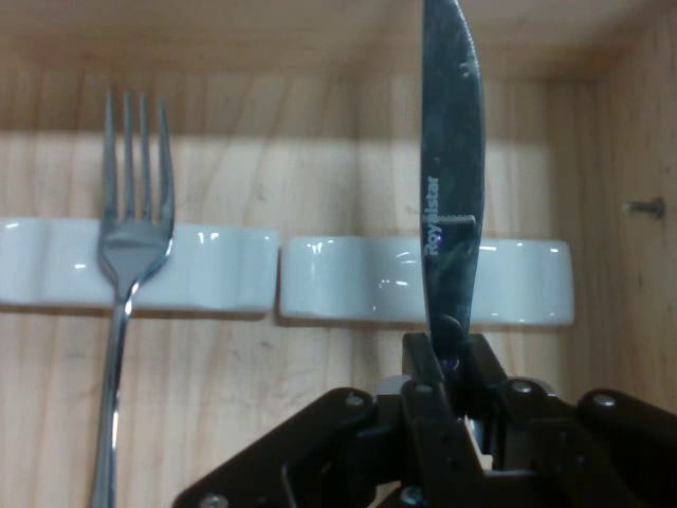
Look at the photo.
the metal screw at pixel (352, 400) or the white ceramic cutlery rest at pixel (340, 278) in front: metal screw
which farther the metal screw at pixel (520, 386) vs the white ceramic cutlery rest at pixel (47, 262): white ceramic cutlery rest
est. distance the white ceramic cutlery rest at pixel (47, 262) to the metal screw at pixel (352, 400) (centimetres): 15.6
